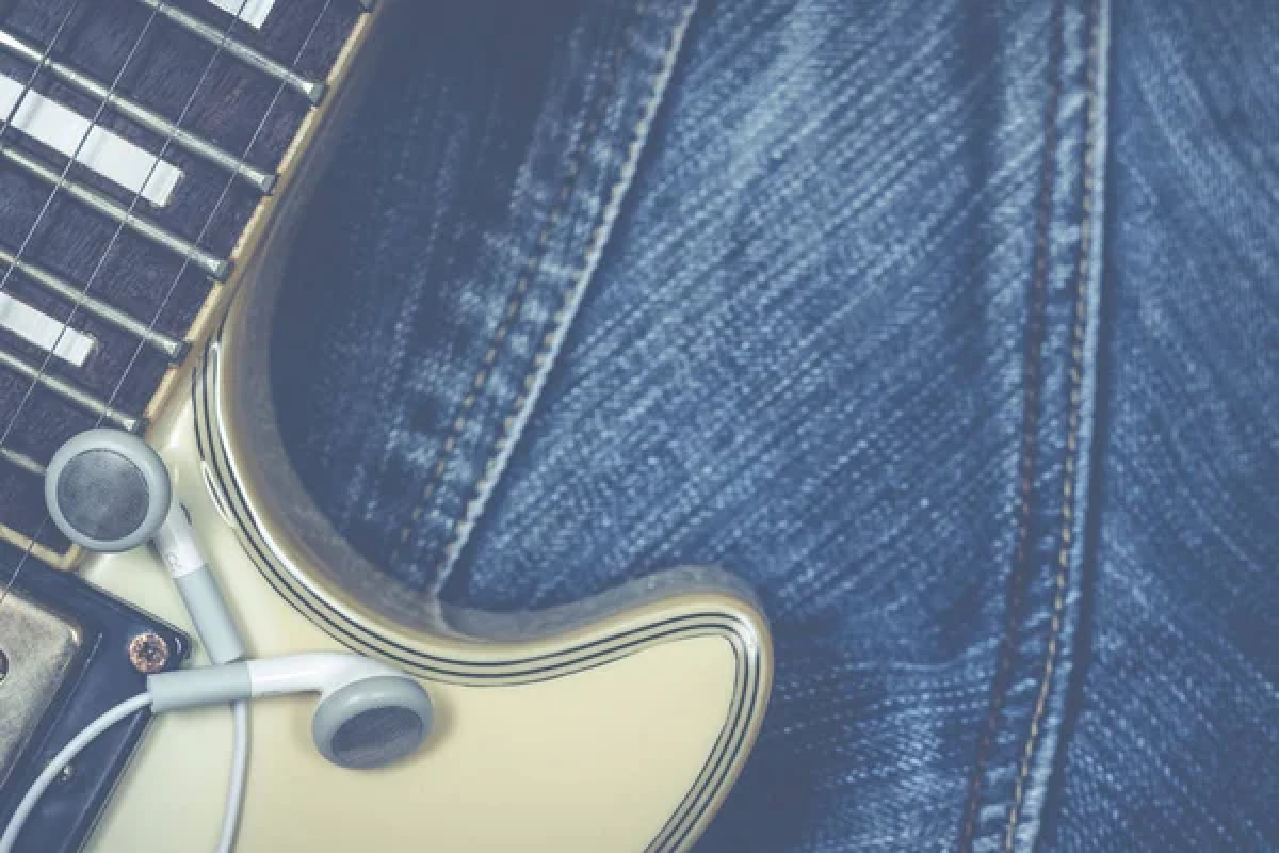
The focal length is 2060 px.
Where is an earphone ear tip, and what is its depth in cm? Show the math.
Location: (107, 489)
Edge pixels: (47, 465), (165, 514)
Size in the image = √((165 − 47)² + (514 − 465)²) = 128 px
Actual size ≈ 1.7 cm
Depth = focal length × actual size / size in the image = 2060 × 1.7 / 128 = 27.4 cm
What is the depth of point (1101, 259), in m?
0.296
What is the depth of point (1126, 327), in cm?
29.8
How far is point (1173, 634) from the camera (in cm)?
30.2
